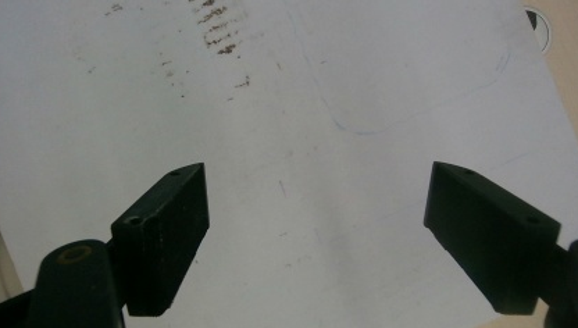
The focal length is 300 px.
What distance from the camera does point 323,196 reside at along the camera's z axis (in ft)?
0.86

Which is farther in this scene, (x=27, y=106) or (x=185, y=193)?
(x=27, y=106)

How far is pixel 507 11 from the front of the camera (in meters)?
0.27

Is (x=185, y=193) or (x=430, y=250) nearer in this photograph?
(x=185, y=193)

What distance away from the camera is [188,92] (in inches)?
10.27

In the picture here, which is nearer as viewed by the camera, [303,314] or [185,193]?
[185,193]

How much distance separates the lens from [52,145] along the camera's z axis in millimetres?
258

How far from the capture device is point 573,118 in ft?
0.92

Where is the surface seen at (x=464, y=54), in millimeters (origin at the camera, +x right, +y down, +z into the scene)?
(156, -97, 266)

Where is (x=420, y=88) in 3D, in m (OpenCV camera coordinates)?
(0.116, -0.067, 0.265)

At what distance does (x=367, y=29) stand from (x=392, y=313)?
0.25 m

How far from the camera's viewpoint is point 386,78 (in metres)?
0.26

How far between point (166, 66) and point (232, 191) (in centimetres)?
12.3

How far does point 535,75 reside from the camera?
0.27m

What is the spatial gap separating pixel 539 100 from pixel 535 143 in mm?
39

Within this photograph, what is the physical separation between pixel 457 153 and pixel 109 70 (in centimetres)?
31.3

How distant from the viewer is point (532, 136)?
0.27m

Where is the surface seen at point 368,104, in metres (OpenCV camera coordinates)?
(0.070, -0.052, 0.264)

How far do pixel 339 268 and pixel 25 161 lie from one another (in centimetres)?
28.5

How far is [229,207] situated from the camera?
25.9cm

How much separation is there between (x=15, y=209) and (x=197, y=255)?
0.16 m
